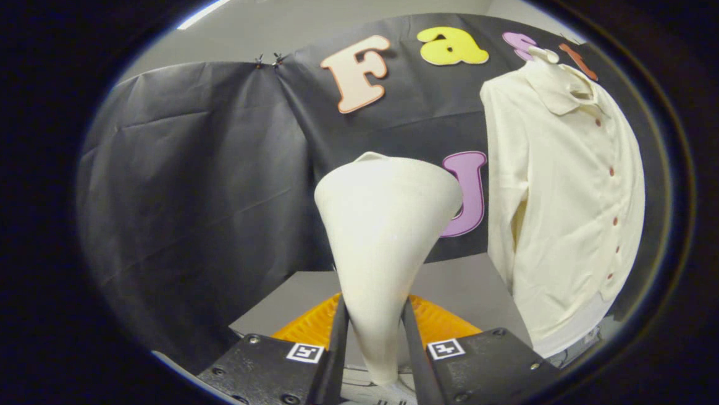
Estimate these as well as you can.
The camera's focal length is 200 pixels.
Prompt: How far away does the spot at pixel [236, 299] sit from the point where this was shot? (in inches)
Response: Approx. 18.9in

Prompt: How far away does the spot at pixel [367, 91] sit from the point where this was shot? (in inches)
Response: Approx. 23.5in

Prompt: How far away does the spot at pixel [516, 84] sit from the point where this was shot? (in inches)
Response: Approx. 7.7in

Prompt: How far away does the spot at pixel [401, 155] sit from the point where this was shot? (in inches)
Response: Approx. 23.5in

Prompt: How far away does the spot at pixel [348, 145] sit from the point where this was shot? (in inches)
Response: Approx. 25.8in

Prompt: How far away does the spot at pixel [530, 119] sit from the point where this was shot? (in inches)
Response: Approx. 7.9in

